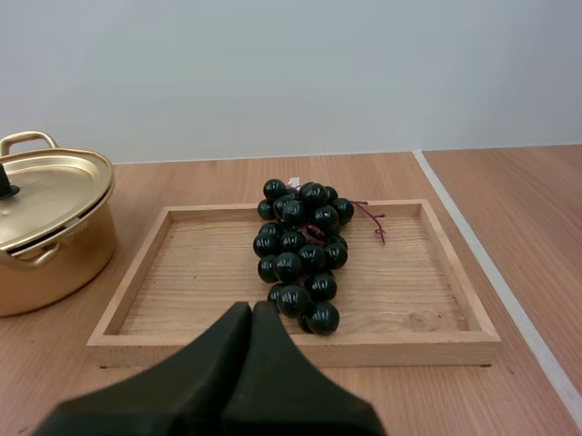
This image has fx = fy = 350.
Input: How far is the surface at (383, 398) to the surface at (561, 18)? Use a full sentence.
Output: Going straight from the surface at (383, 398) to the surface at (561, 18) covers 43.9 centimeters.
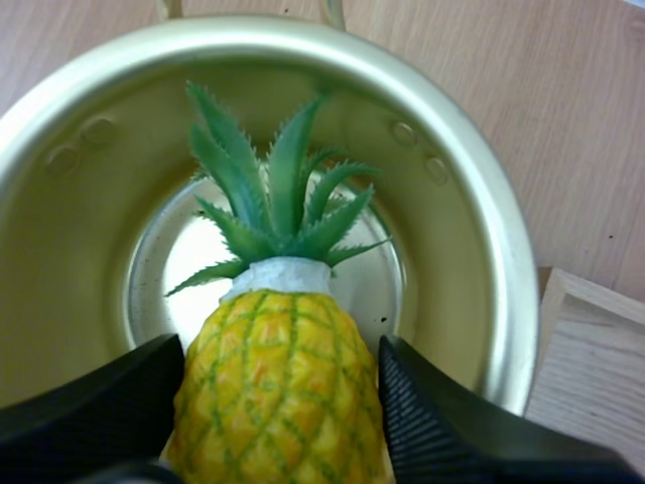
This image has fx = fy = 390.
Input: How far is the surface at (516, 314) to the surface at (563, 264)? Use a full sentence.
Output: Going straight from the surface at (516, 314) to the surface at (563, 264) covers 9.7 centimeters.
